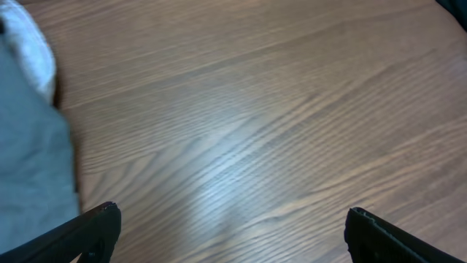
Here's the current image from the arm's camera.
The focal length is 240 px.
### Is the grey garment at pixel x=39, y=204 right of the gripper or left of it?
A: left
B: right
A

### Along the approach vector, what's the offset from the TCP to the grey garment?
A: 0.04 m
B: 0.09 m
B

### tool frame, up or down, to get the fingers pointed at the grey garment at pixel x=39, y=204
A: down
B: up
A

